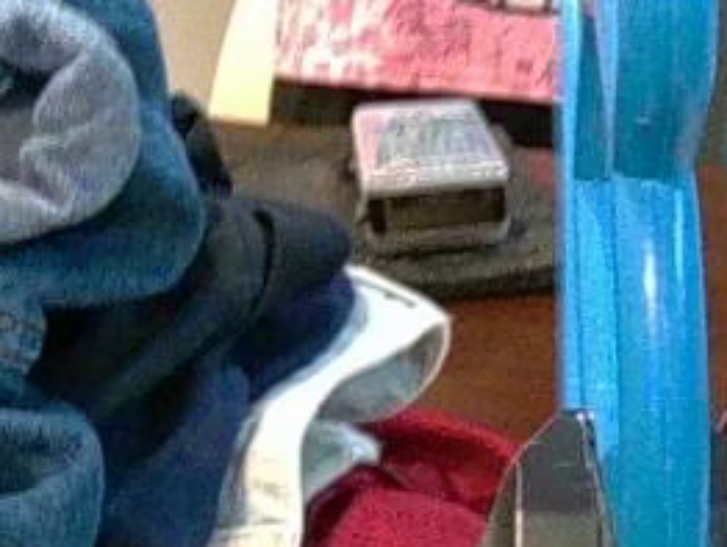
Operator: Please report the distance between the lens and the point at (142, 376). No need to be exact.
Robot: ~34 centimeters
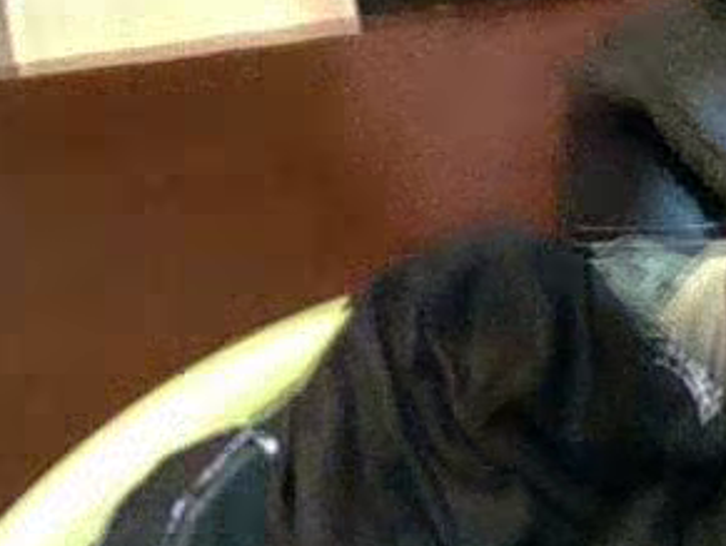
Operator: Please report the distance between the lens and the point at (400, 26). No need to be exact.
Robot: ~65 centimeters
